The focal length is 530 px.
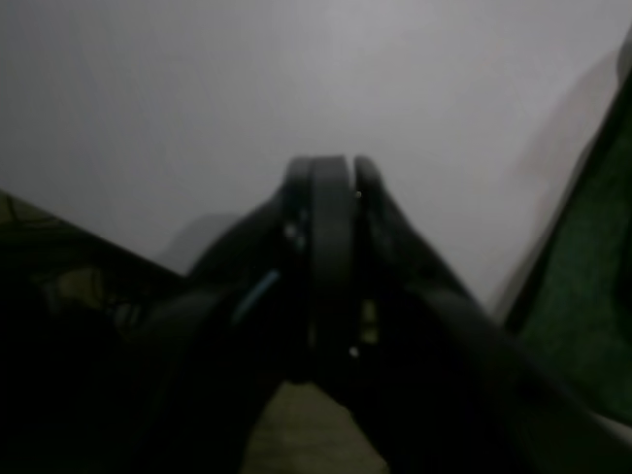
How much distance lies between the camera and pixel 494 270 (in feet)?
0.622

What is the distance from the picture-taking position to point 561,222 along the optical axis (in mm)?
178

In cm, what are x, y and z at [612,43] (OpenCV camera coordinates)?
(10.5, -6.9, 18.1)

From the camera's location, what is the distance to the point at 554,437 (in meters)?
0.056

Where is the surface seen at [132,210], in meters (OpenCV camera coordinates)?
(-0.075, -0.011, 0.217)

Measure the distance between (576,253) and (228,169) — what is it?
131 millimetres

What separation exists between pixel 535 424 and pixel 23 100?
0.773 ft

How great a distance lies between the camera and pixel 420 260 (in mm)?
88

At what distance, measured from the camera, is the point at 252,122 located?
0.209 metres

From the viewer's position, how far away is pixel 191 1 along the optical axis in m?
0.213

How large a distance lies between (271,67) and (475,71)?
0.257 ft

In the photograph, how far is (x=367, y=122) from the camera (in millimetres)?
199

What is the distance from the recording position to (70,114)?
22.1 centimetres

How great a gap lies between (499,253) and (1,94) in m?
0.214

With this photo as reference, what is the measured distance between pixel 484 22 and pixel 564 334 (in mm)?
114

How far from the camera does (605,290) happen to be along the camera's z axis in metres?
0.173

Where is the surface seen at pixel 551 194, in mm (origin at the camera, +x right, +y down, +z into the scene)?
(84, -15, 185)
